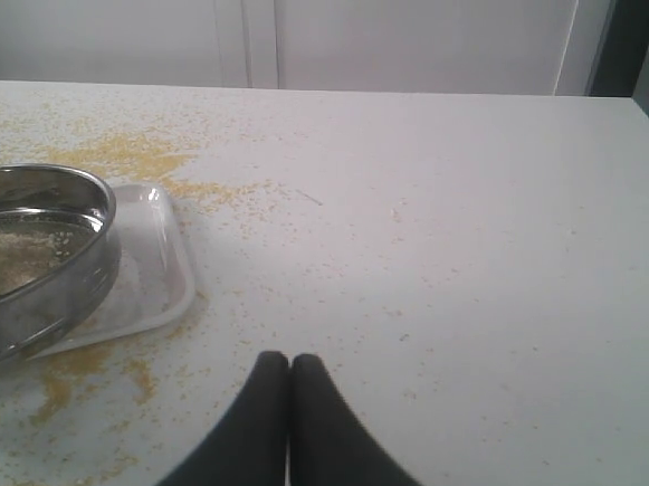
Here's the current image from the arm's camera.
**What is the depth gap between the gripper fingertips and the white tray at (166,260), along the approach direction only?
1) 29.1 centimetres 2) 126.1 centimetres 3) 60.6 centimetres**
1

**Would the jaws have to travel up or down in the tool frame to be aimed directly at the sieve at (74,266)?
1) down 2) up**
1

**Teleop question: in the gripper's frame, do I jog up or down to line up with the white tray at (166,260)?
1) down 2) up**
1

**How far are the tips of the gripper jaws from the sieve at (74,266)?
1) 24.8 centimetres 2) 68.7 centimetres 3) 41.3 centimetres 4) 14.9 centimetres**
1

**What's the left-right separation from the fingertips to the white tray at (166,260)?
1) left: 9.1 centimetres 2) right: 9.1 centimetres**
1

